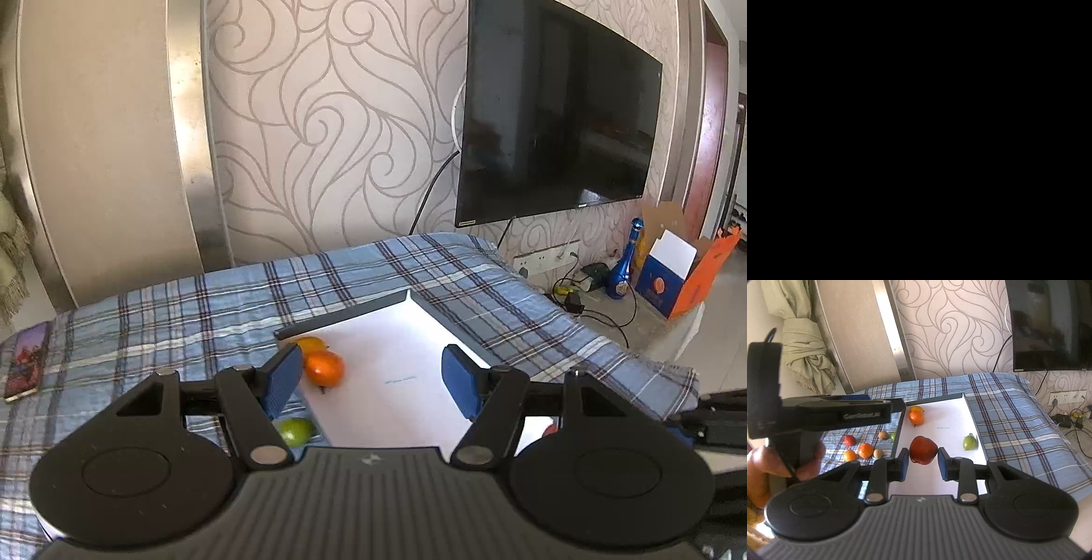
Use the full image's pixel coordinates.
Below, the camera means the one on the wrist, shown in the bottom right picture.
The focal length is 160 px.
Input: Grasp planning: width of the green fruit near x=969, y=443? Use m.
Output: 0.029 metres.
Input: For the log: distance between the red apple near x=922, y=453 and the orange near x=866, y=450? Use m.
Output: 0.265 metres.
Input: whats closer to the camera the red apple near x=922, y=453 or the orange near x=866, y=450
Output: The red apple.
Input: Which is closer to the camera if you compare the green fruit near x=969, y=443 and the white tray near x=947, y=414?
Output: The green fruit.
